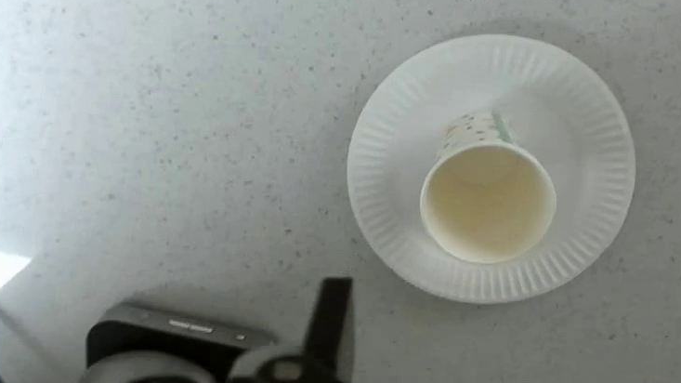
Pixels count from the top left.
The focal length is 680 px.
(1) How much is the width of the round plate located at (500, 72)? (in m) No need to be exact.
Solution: Maybe 0.22 metres.
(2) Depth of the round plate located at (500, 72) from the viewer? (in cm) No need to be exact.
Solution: Around 51 centimetres.
